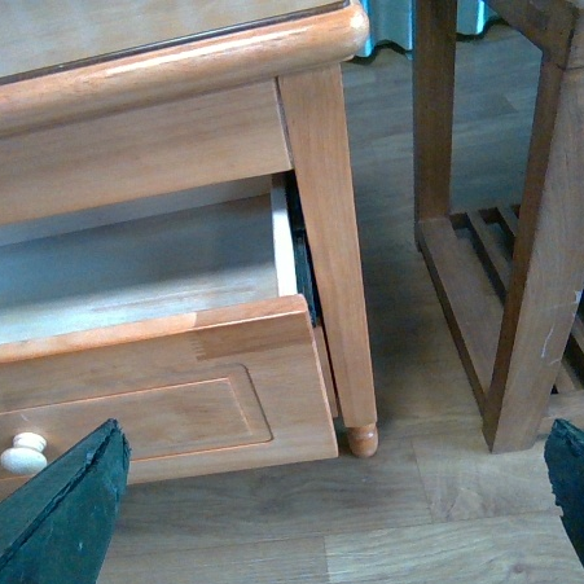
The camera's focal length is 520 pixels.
- What is the remaining forward travel for the fingers to reach the drawer near (80, 292)?
A) 12cm
B) 34cm
C) 20cm
- B
- Sideways adjustment for the drawer near (80, 292)?
A) 19cm to the left
B) 19cm to the right
- A
